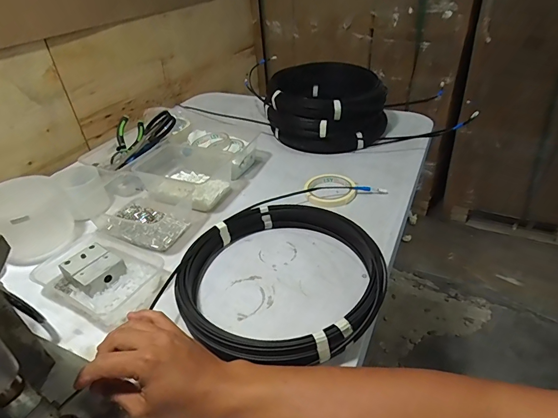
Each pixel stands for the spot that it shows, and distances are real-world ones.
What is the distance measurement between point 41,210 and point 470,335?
1269mm

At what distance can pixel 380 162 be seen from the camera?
0.76 m

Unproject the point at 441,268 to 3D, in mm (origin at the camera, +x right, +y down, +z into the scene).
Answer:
(661, 241, 1450)

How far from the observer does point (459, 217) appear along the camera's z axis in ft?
5.39

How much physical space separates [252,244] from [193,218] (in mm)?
136

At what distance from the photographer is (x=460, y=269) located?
57.05 inches

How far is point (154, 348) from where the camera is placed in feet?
1.09

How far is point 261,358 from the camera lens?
38.4 cm

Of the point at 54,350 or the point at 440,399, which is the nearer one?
the point at 440,399

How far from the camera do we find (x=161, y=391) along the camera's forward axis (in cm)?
32.3

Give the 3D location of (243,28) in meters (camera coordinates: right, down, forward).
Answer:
(-0.151, -0.777, 1.537)

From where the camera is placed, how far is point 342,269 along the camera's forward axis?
52.3 centimetres

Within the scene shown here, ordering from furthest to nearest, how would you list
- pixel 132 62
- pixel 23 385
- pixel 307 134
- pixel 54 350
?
pixel 132 62 → pixel 307 134 → pixel 54 350 → pixel 23 385

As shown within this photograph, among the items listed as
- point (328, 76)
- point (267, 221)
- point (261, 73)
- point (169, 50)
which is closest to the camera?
point (267, 221)

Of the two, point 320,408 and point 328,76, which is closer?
point 320,408

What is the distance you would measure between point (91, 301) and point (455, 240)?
147.7cm

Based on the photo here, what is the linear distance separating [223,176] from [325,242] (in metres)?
0.26

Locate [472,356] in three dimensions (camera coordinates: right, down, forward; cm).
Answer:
(61.6, 46.8, 113.6)

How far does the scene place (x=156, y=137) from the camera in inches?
29.64

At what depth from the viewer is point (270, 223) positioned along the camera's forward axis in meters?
0.60

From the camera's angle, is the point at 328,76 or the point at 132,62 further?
the point at 132,62

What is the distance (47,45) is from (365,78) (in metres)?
0.76

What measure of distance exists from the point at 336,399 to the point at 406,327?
1035 mm
